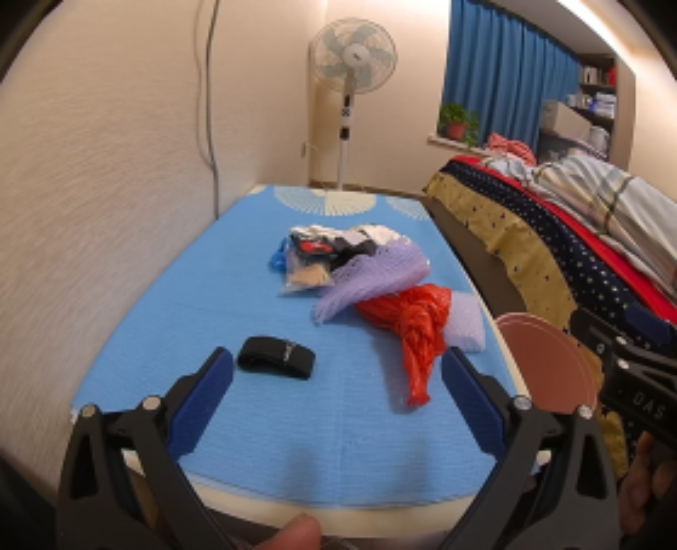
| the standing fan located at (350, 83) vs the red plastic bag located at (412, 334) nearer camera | The red plastic bag. |
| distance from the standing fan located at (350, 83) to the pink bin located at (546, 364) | 1.409 meters. |
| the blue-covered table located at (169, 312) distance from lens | 0.266 meters. |
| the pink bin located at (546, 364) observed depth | 0.371 meters. |
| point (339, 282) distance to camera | 0.323 meters. |
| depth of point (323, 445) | 0.178 meters. |
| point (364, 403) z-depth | 0.214 meters. |
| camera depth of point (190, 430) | 0.065 meters. |
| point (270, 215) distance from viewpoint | 0.520 meters. |
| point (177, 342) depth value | 0.236 meters. |
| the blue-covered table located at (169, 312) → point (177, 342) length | 0.052 meters. |
